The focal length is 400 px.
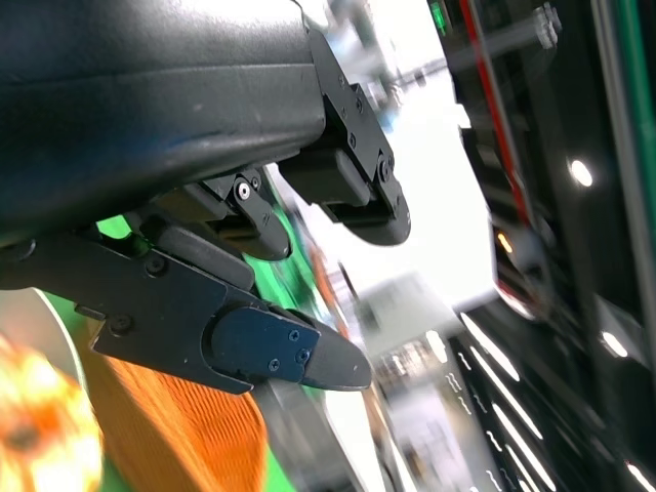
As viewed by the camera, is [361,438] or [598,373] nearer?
[361,438]

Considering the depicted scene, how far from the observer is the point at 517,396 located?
5.257 meters

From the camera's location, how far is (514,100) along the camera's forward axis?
3.552 meters

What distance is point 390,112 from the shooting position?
5.236 feet

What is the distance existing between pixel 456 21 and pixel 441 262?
2695 millimetres

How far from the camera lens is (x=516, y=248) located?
4.104 meters

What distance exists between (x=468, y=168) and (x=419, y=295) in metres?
0.828

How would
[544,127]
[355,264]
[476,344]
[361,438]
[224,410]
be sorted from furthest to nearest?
[476,344] > [544,127] > [355,264] > [361,438] > [224,410]

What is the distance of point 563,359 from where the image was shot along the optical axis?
4.234 meters

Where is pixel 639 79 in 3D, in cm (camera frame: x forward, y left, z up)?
(223.5, -171.8, 94.6)

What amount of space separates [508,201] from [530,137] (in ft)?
3.200

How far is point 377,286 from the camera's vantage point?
1724 millimetres

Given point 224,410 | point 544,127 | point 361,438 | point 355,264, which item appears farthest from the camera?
point 544,127

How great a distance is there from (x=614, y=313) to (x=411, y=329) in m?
2.676

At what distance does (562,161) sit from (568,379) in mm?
2441

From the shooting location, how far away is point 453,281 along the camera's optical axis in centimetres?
233.1

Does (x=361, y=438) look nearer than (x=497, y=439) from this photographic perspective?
Yes

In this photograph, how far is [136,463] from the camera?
0.357 metres

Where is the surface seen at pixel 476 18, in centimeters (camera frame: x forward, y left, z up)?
(349.9, -124.4, 201.3)

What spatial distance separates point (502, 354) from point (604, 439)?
152.3 centimetres

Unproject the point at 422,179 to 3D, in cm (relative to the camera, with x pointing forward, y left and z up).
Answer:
(201.2, -43.9, 33.6)

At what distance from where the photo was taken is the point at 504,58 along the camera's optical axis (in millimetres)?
3398
